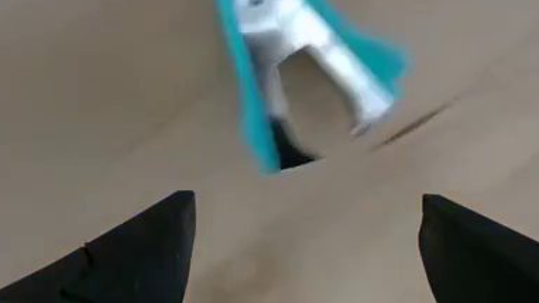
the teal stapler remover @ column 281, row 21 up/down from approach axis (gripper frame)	4 cm up
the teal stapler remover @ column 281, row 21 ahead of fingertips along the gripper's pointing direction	2 cm
